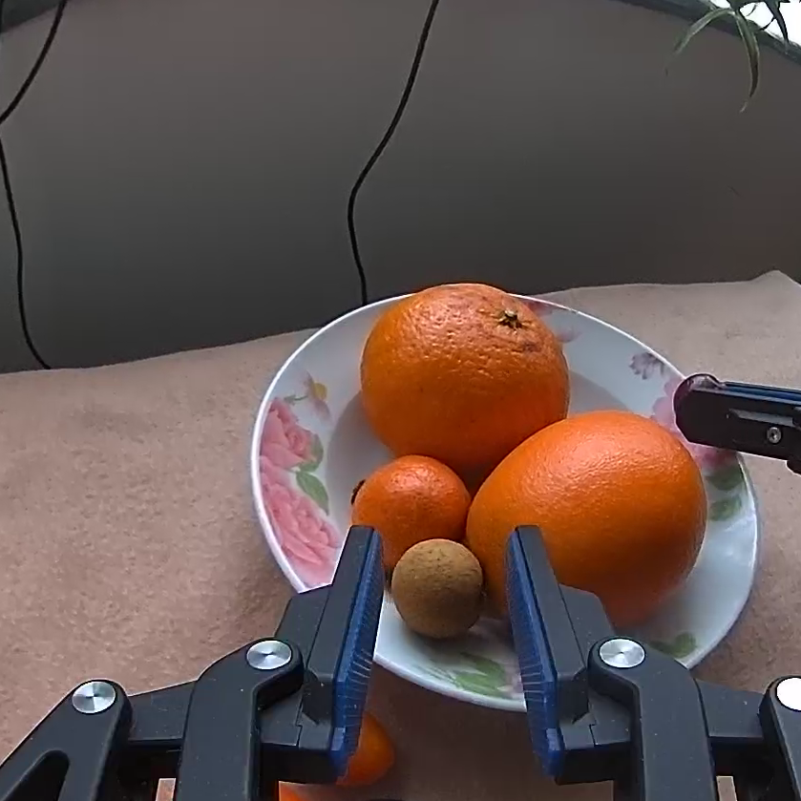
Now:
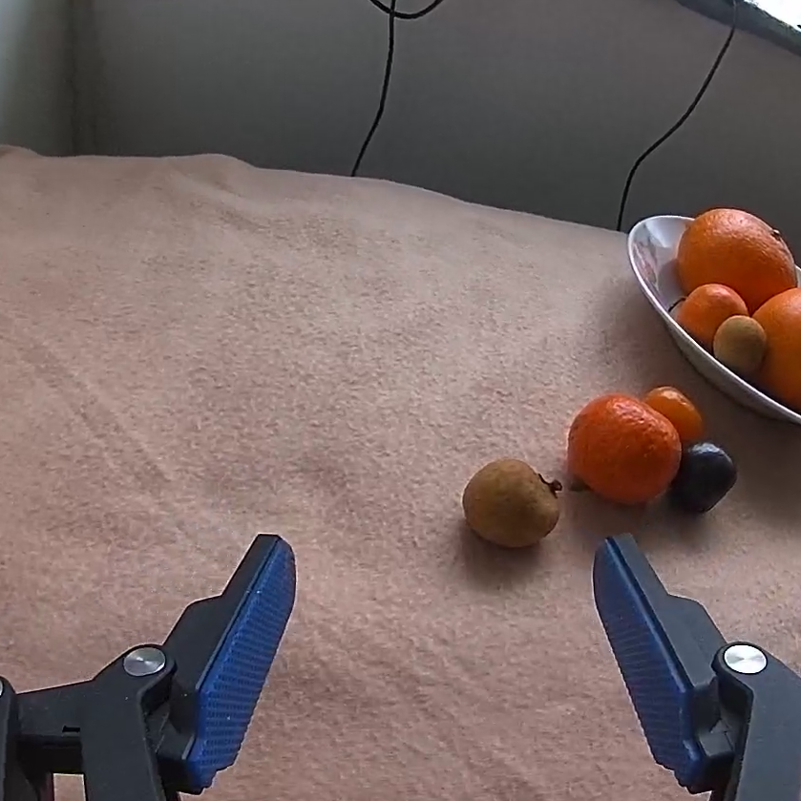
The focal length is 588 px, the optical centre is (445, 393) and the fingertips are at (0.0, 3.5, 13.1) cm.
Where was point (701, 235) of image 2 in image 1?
[376, 364]
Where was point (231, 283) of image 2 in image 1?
out of view
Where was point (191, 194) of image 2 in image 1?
out of view
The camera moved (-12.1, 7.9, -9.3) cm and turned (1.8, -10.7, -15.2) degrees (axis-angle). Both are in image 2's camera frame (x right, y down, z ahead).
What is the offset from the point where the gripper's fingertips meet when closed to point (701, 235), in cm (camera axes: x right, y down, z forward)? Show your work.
Match in image 1: (376, 364)
Lens distortion: too large to triangulate
Depth ~ 28.4 cm
Right of the camera ~ 13.6 cm
Down from the camera ~ -8.4 cm
Offset = (right, down, depth) - fingertips = (13.6, -8.4, 28.4) - (0.0, 3.5, 13.1) = (13.6, -11.9, 15.3) cm
Between the fingers? no
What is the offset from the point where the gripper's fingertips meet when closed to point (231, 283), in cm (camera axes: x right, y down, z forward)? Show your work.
Match in image 1: out of view, so can't triangulate
Depth ~ 23.7 cm
Right of the camera ~ -9.1 cm
Down from the camera ~ -4.7 cm
Offset = (right, down, depth) - fingertips = (-9.1, -4.7, 23.7) - (0.0, 3.5, 13.1) = (-9.1, -8.2, 10.6) cm
Between the fingers? no
